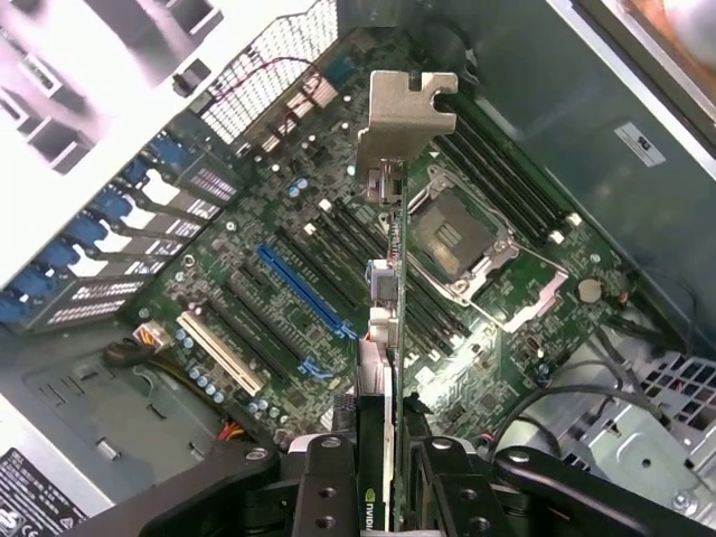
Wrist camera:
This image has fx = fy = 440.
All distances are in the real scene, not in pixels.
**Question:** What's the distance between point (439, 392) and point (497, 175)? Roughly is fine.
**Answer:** 7 inches

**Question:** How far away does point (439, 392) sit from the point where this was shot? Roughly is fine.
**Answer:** 14 inches

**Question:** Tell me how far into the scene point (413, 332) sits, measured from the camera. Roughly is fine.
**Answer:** 14 inches

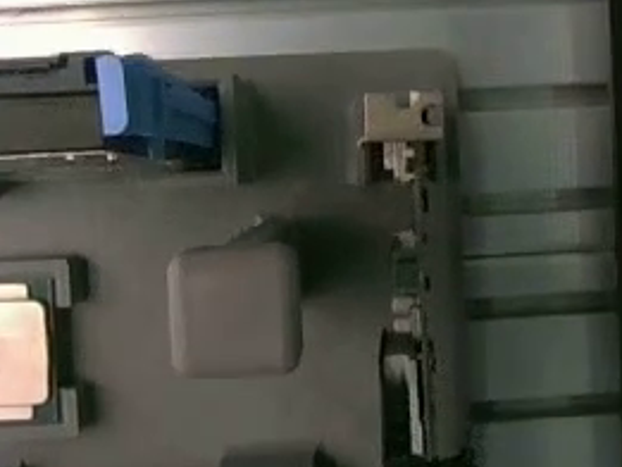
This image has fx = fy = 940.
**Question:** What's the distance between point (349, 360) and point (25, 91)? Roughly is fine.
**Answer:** 7 inches

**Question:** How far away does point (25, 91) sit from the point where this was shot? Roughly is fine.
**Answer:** 8 inches

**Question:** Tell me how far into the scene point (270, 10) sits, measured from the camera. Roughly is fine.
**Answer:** 14 inches

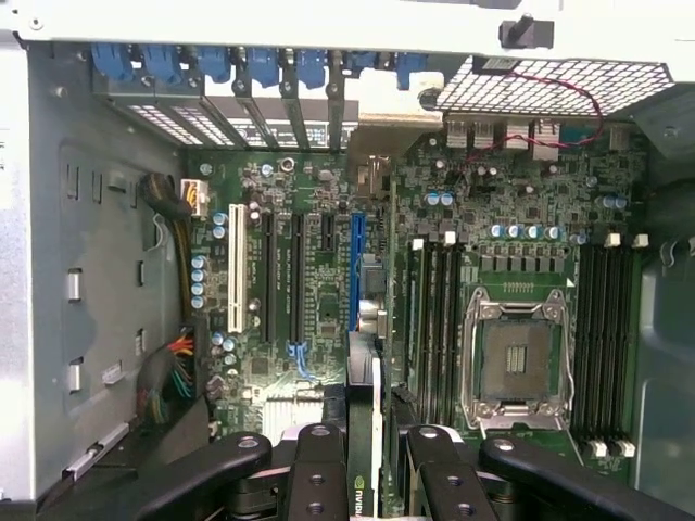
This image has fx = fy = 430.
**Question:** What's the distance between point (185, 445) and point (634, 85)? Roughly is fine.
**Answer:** 12 inches

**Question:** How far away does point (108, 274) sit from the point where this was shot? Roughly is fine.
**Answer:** 8 inches

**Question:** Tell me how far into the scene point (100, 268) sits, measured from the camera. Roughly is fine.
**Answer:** 8 inches

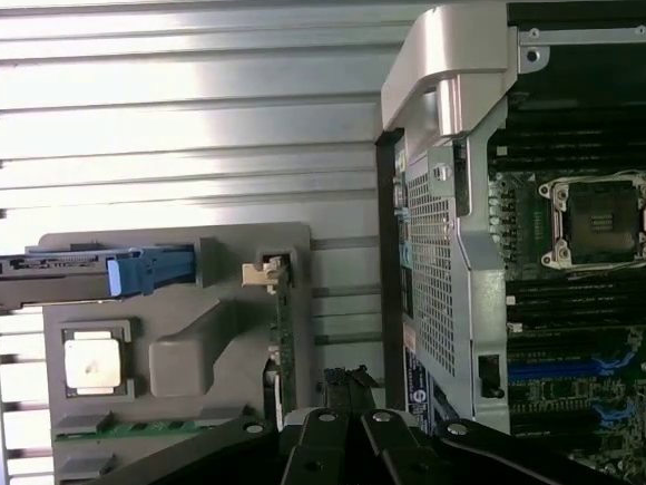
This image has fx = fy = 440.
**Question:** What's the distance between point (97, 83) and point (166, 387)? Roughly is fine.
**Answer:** 11 inches

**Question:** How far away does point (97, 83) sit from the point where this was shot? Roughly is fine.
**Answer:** 14 inches

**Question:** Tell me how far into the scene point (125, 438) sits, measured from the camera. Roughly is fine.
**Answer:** 13 inches

